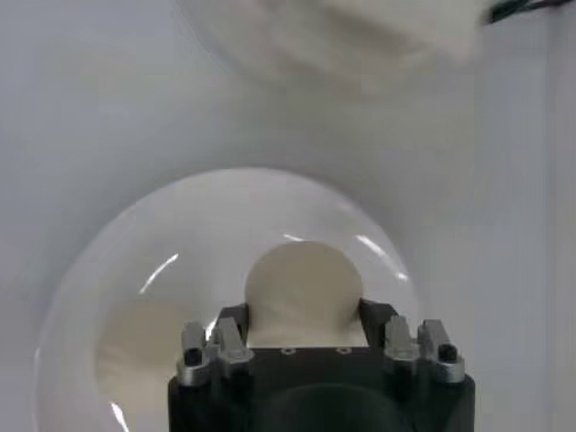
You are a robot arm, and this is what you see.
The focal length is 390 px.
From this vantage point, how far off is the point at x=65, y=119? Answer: 0.300 metres
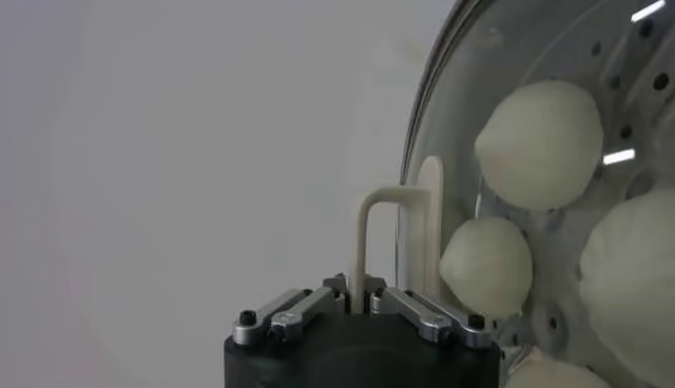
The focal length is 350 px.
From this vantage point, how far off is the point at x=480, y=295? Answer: 0.242 metres
